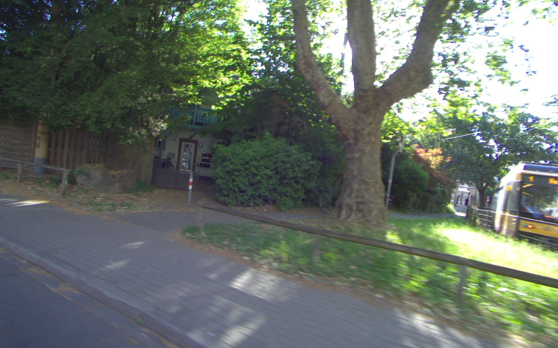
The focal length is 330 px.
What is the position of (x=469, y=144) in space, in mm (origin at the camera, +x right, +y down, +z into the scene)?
(19500, -2909, 33468)

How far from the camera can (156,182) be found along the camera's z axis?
12.5 m

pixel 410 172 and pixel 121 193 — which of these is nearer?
pixel 121 193

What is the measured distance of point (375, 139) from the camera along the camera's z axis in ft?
31.7

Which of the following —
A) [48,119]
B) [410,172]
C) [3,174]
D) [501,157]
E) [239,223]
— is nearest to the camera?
[239,223]

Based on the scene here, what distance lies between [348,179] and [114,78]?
22.8 ft

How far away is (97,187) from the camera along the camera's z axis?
962cm

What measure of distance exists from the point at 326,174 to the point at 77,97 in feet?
31.8

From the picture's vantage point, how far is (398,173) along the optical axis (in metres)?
21.5

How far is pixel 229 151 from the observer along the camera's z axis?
33.7ft

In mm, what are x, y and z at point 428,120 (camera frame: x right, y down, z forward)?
(5596, -1907, 12262)

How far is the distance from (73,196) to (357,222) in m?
7.58

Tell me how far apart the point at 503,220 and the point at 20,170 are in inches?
674

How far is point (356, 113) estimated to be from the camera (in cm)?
967

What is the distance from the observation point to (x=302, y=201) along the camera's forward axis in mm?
13447

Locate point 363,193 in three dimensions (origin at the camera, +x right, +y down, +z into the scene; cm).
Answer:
(251, 55, 963)

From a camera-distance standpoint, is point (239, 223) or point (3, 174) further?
point (3, 174)

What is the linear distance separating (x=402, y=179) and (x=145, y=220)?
709 inches

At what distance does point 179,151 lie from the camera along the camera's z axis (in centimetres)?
2209

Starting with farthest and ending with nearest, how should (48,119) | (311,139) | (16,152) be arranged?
(311,139)
(16,152)
(48,119)

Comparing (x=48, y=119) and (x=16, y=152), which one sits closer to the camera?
(x=48, y=119)

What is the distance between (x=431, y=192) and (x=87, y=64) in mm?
25924

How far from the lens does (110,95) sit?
9345 millimetres
